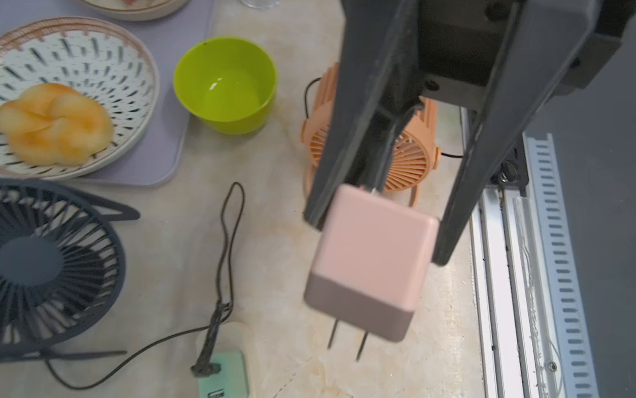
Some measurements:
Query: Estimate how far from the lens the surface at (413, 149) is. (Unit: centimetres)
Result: 28.9 cm
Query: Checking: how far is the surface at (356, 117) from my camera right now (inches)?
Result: 4.1 in
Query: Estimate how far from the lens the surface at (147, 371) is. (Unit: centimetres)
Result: 31.9 cm
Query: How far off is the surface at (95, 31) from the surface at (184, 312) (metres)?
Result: 0.324 m
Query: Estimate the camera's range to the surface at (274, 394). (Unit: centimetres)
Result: 30.4 cm
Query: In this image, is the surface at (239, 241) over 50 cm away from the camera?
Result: No
